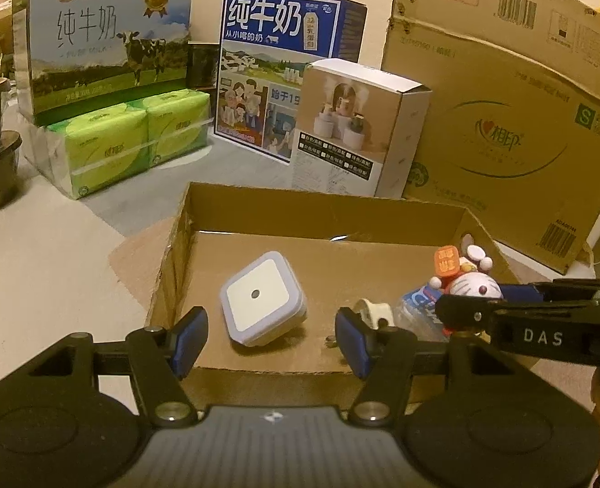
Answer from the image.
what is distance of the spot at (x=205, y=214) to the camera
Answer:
35.4 centimeters
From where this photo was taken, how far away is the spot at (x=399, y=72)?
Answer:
43.5 centimeters
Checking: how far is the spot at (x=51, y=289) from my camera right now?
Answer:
26.1 centimeters
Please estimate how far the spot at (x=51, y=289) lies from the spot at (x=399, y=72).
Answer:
51.5 centimeters
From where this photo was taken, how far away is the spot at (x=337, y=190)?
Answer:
43.2 centimeters
